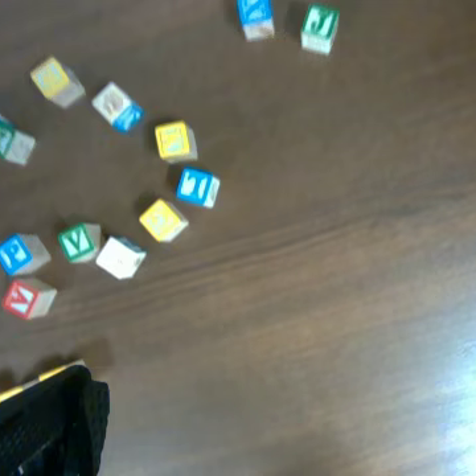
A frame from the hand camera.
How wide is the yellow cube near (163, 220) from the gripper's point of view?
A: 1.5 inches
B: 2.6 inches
A: 1.5 inches
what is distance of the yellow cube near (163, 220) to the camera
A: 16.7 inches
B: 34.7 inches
A: 16.7 inches
